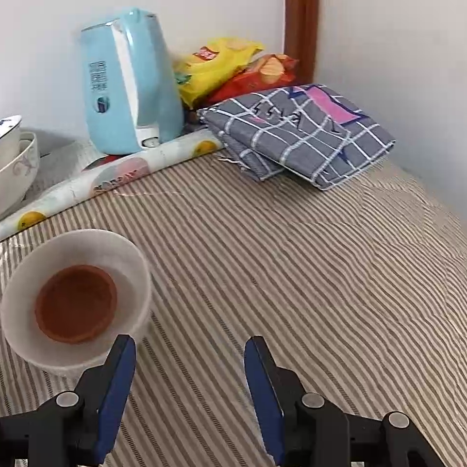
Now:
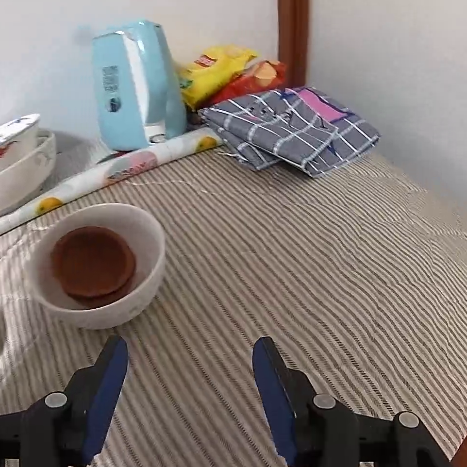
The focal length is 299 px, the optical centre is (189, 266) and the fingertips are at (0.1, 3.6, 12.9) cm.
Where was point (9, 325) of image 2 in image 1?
out of view
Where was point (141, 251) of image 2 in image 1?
[129, 279]
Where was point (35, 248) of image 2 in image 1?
[16, 269]
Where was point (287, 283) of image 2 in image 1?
[290, 321]
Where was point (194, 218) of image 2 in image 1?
[189, 239]
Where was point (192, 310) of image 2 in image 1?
[184, 354]
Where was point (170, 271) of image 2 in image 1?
[159, 305]
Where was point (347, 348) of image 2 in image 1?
[351, 399]
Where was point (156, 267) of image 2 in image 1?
[144, 300]
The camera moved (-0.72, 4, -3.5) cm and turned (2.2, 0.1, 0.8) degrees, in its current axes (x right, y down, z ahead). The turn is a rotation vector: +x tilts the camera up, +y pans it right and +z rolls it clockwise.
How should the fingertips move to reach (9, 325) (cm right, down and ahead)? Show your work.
Same point in image 1: out of view, so can't triangulate
Depth by eye ≈ 26.5 cm
Right of the camera ≈ -18.7 cm
Down from the camera ≈ 6.1 cm
From the fingertips = (right, down, depth) − fingertips = (-18.7, 6.1, 26.5) − (0.1, 3.6, 12.9) = (-18.8, 2.5, 13.6) cm
Between the fingers? no
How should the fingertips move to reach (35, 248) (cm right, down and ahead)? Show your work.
Same point in image 1: (16, 269)
Lens distortion: too large to triangulate
Depth by eye ≈ 24.7 cm
Right of the camera ≈ -14.1 cm
Down from the camera ≈ -1.7 cm
From the fingertips = (right, down, depth) − fingertips = (-14.1, -1.7, 24.7) − (0.1, 3.6, 12.9) = (-14.2, -5.3, 11.8) cm
Between the fingers? no
